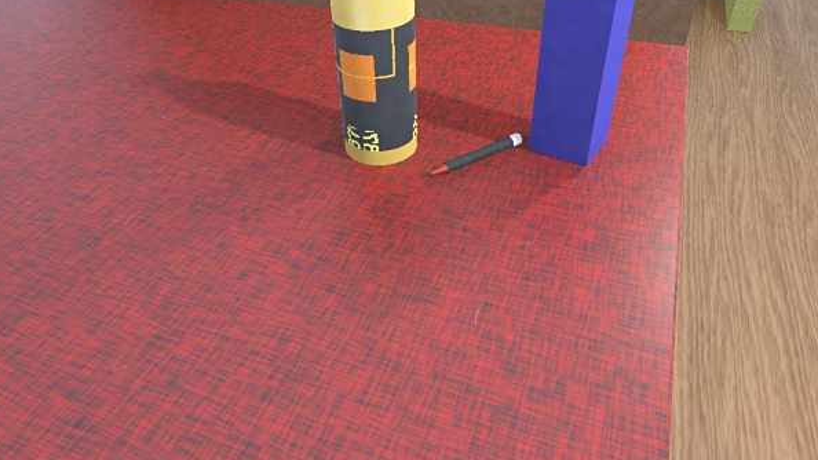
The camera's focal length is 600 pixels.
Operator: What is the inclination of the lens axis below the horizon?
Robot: 41 deg.
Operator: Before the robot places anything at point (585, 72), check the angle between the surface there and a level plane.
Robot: 90 deg.
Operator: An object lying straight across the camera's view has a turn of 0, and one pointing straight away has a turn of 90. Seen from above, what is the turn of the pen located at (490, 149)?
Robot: 33 deg.
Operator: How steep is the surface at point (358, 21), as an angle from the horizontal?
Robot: 90 deg.
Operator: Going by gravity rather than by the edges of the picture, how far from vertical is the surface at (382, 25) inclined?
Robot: 0 deg.
